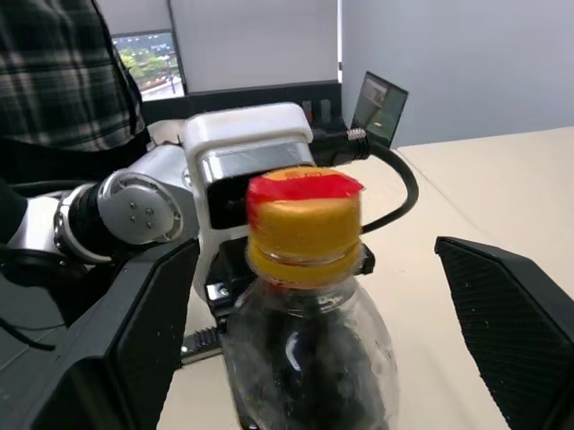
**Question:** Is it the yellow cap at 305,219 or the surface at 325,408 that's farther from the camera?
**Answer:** The surface at 325,408.

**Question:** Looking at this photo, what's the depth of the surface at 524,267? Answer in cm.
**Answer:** Around 7.3 centimeters.

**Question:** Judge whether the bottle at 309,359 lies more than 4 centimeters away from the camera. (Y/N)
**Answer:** Y.

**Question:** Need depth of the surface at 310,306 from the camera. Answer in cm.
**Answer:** Around 8.8 centimeters.

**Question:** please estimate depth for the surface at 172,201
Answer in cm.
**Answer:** Around 23.5 centimeters.

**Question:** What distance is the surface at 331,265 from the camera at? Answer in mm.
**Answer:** Around 78 millimeters.

